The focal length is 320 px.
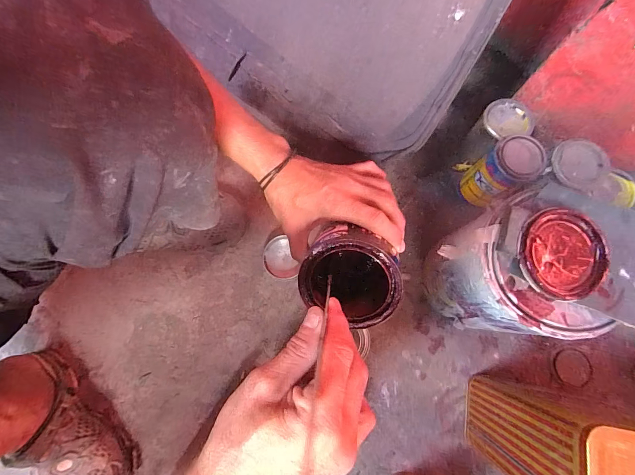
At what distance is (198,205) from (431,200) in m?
0.400

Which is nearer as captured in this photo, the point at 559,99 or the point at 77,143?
the point at 77,143

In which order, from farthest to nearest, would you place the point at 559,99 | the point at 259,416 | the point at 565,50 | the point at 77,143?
the point at 559,99
the point at 565,50
the point at 259,416
the point at 77,143

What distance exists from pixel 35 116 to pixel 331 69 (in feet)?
1.366

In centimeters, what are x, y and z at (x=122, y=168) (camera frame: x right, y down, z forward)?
(-8.7, -3.1, 14.1)

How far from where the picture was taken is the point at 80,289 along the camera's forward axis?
0.535 m

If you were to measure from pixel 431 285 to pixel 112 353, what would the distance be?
1.700 ft

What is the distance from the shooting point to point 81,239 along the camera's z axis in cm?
15.6

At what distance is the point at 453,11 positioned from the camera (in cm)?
32.0

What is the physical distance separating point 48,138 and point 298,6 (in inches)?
17.91

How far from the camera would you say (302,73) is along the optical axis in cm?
49.1

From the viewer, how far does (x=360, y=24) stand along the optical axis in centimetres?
39.7

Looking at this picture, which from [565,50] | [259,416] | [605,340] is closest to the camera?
[259,416]

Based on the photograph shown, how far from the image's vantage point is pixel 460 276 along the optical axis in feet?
1.278

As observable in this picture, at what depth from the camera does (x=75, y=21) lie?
118 millimetres

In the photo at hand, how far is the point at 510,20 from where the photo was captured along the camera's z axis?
52.4 cm

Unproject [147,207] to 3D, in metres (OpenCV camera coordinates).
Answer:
(-0.093, -0.017, 0.174)

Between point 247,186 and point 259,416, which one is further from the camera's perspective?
point 247,186

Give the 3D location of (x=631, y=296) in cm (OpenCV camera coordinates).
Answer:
(30.4, 5.7, 30.6)

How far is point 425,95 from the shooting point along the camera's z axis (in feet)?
1.213

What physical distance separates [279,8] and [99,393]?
2.150 feet

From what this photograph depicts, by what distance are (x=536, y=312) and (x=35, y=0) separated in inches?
16.27

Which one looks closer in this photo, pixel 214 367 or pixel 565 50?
pixel 565 50
